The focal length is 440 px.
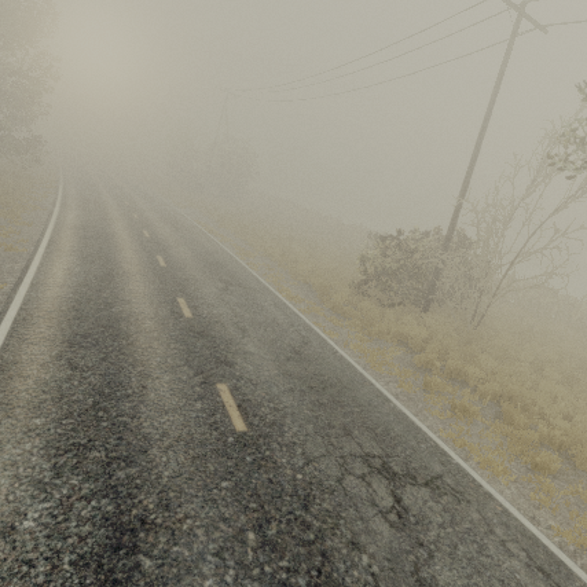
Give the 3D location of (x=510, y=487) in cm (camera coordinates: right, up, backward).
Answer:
(373, -330, -735)

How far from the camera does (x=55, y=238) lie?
55.7 ft

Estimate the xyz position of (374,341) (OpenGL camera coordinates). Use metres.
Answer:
(2.54, -1.45, -13.39)

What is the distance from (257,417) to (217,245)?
15781 mm

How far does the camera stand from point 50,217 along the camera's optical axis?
2064 cm

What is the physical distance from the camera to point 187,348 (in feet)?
31.7

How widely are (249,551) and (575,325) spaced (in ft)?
68.1

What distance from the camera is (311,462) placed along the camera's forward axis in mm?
6636

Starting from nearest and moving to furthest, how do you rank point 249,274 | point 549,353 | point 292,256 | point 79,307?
1. point 79,307
2. point 549,353
3. point 249,274
4. point 292,256

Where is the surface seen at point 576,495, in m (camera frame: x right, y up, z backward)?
(5.01, -3.56, -7.48)

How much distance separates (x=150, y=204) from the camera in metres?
31.6

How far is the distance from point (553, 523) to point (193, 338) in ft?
25.0

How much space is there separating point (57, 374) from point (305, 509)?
4804mm

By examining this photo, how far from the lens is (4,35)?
2647 centimetres

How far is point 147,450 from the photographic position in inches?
248

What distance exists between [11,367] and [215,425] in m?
3.62

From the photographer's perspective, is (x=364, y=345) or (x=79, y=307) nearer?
(x=79, y=307)

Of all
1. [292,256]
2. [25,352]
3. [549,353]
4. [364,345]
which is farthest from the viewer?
[292,256]

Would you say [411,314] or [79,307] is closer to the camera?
[79,307]

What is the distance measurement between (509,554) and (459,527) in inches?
25.7

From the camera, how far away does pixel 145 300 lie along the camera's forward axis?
39.6ft

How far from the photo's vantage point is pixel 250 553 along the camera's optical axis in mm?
4943
